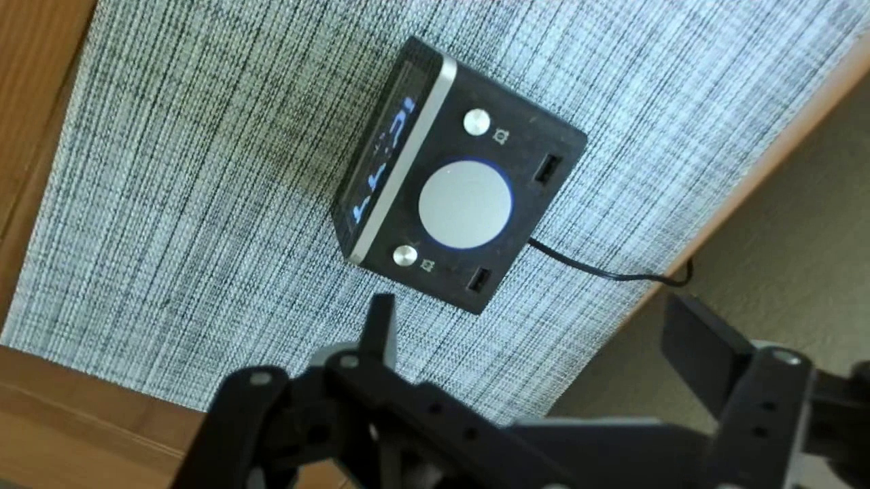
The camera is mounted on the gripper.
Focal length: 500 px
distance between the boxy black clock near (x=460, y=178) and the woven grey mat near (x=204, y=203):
14.7 centimetres
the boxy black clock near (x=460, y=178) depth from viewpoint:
20.7 centimetres
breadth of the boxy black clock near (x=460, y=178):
9.3 centimetres
